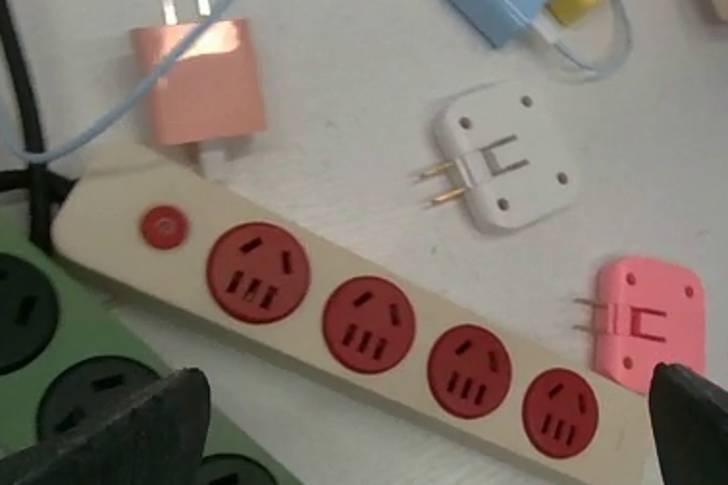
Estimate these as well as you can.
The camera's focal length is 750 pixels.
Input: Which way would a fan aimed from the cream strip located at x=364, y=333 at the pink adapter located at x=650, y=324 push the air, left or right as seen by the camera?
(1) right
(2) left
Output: 1
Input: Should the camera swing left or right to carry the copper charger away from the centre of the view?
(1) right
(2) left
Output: 1
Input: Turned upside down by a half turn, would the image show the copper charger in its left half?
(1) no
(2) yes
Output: 1
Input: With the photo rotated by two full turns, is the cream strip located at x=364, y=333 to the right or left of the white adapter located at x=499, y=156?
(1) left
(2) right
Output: 1
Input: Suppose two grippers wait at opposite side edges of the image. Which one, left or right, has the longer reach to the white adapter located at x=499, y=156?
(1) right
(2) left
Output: 2
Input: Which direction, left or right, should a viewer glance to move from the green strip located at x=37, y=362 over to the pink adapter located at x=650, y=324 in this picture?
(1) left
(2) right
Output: 2
